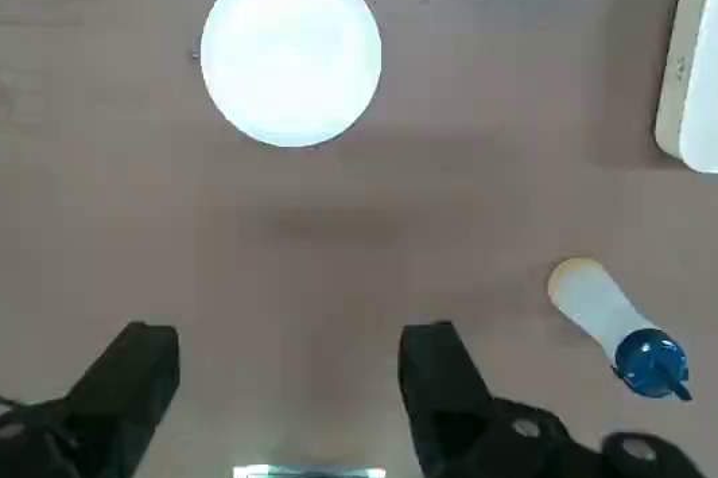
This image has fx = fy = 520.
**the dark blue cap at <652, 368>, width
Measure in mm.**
59

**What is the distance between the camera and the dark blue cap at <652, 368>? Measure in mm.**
453

